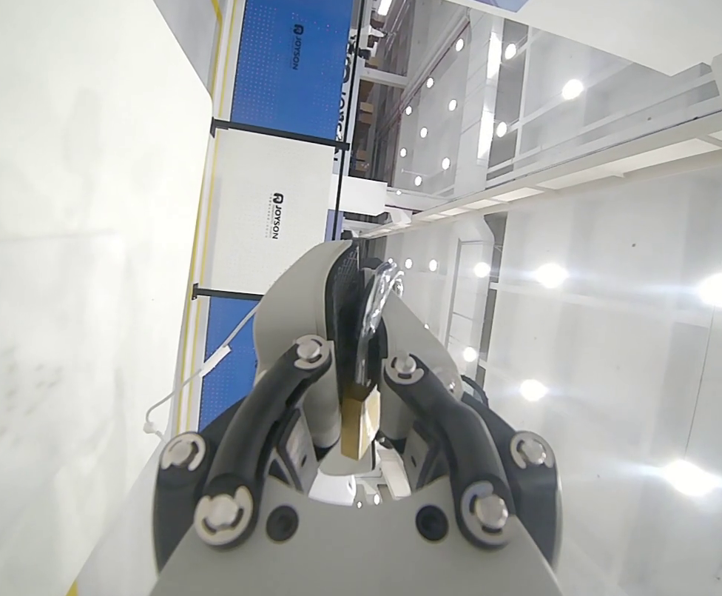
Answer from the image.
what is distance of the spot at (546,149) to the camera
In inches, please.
219.8 in
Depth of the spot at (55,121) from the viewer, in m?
0.222 m
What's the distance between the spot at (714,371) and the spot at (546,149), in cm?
398.9 cm
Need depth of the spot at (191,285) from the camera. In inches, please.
122.5 in
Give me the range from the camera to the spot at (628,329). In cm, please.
532.0 cm
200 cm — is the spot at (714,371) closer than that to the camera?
Nope
